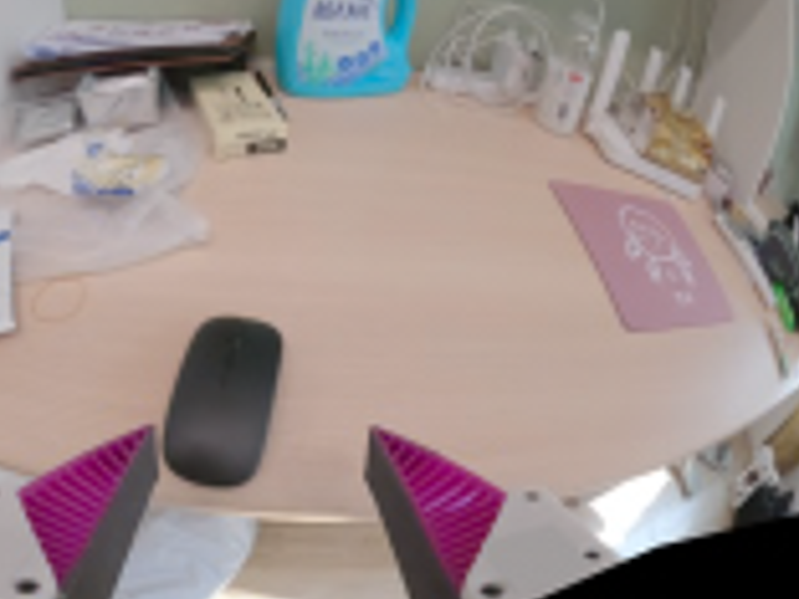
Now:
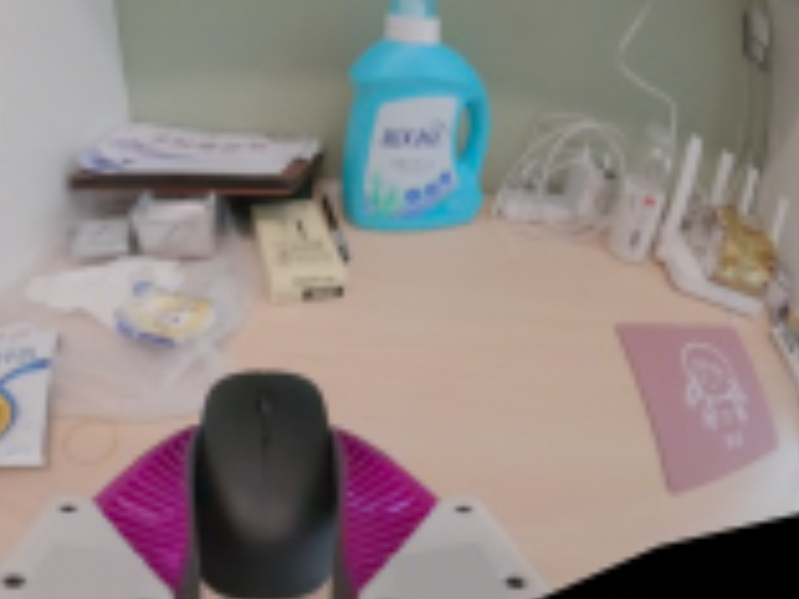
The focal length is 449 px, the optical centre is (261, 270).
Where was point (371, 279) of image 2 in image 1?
[309, 138]
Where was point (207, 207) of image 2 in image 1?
[149, 79]
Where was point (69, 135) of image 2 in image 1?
[9, 32]
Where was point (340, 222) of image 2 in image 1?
[275, 91]
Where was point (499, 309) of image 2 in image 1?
[433, 160]
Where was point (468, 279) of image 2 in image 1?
[402, 135]
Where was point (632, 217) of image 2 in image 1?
[559, 90]
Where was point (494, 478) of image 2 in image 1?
[449, 298]
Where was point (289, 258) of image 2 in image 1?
[232, 117]
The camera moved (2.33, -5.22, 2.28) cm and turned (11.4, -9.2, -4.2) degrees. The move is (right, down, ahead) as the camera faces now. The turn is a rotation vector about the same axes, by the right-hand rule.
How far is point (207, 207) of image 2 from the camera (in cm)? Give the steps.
Same point in image 1: (149, 79)
Lens distortion: too large to triangulate
Depth ~ 46.0 cm
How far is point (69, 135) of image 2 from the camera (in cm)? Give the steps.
Same point in image 1: (9, 32)
Lens distortion: too large to triangulate
Depth ~ 51.6 cm
